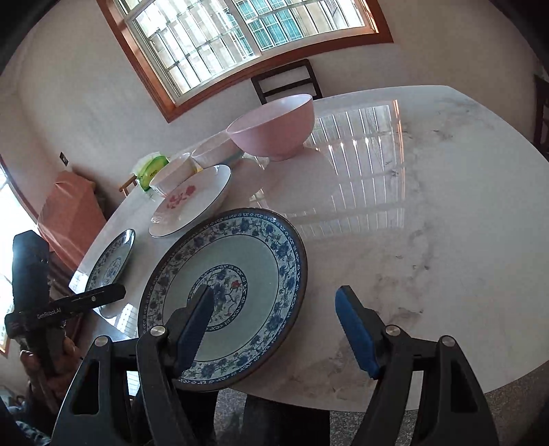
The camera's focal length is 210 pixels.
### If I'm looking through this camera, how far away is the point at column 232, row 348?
139 mm

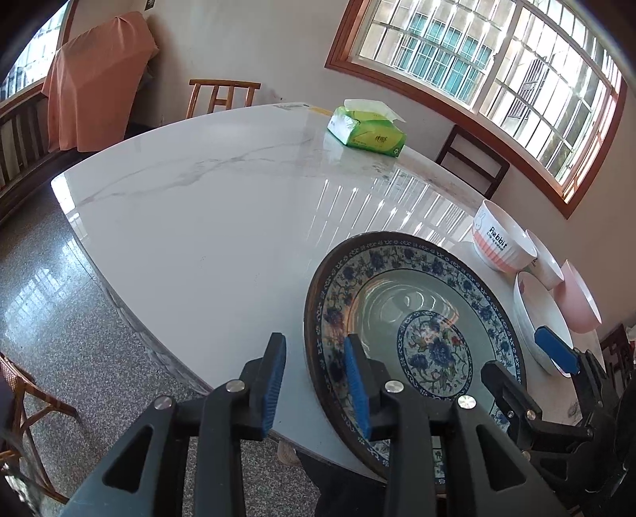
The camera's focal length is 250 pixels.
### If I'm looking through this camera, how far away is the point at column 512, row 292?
262 mm

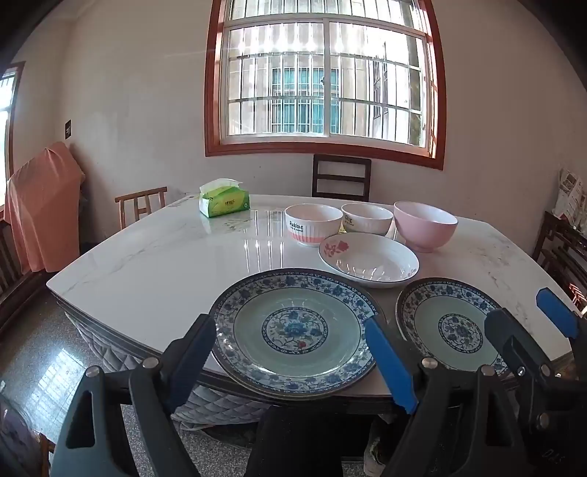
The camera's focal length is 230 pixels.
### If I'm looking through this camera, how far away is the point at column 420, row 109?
1113 mm

